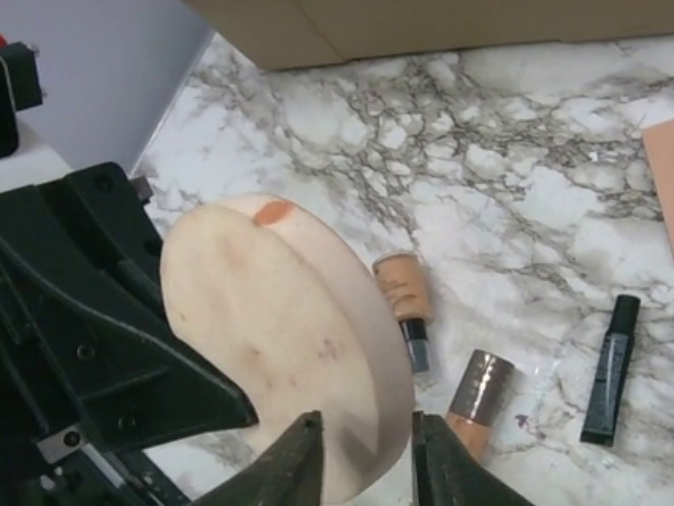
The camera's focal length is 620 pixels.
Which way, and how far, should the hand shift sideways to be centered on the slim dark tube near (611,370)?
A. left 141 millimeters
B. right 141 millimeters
B. right 141 millimeters
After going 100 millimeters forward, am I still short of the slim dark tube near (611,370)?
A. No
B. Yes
B. Yes
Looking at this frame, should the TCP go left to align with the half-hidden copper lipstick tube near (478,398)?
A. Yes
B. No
B. No
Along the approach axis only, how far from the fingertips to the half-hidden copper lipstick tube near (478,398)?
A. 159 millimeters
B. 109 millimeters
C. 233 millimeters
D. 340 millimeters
A. 159 millimeters
